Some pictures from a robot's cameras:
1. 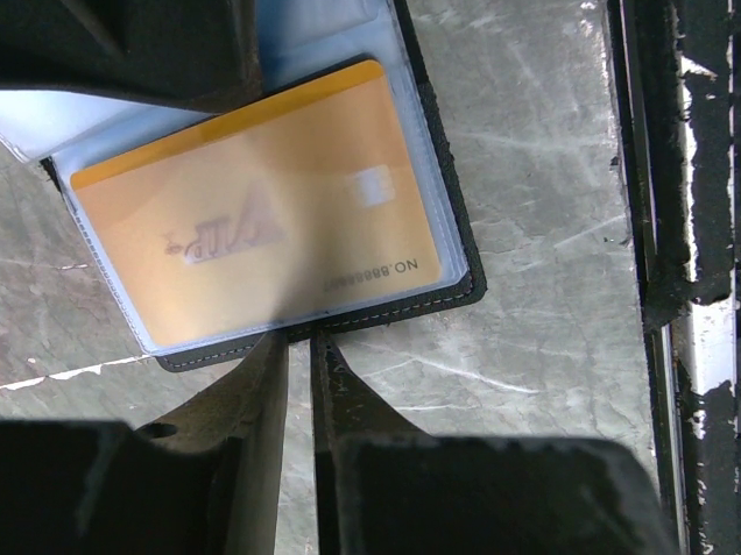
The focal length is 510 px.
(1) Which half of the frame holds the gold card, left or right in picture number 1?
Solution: left
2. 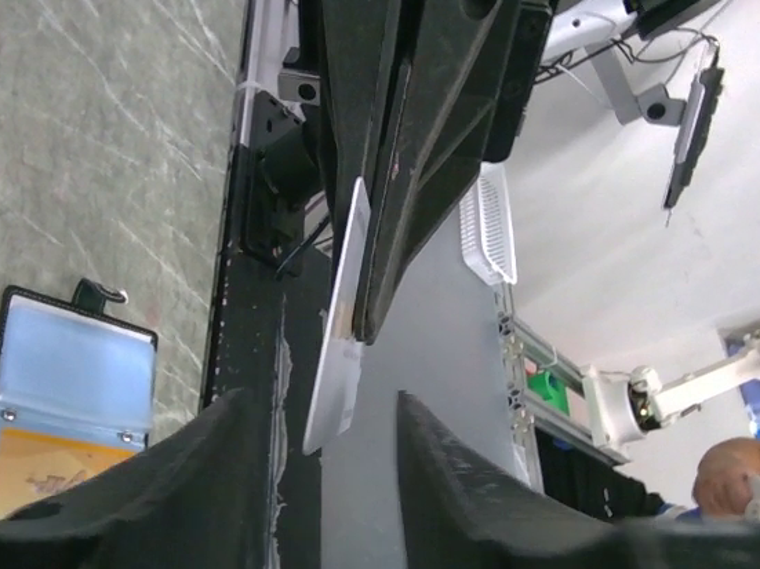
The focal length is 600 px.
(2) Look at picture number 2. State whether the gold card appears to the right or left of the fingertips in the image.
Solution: left
